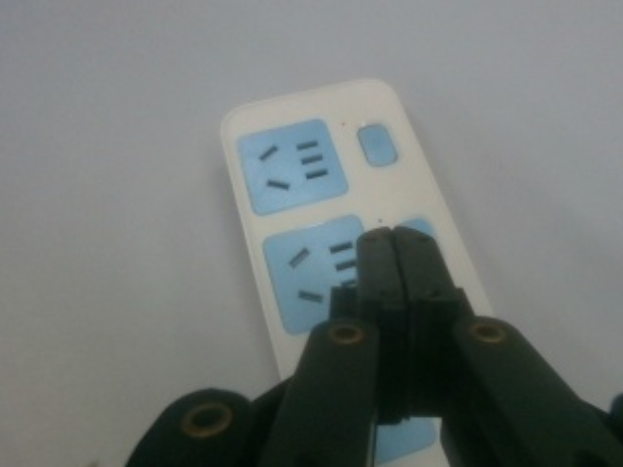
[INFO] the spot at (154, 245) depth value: 182 millimeters
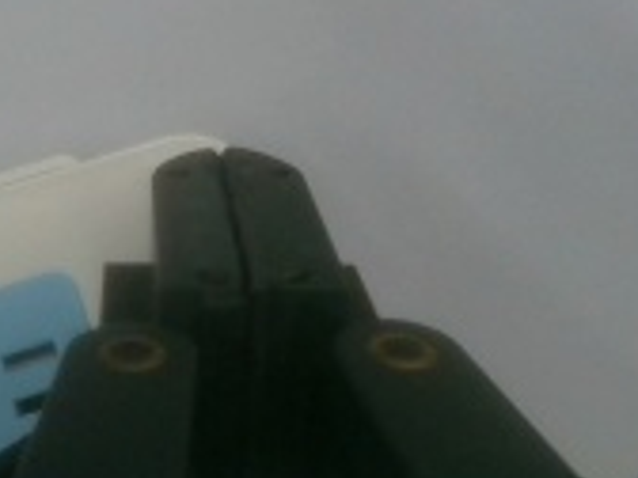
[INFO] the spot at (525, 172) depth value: 172 millimeters
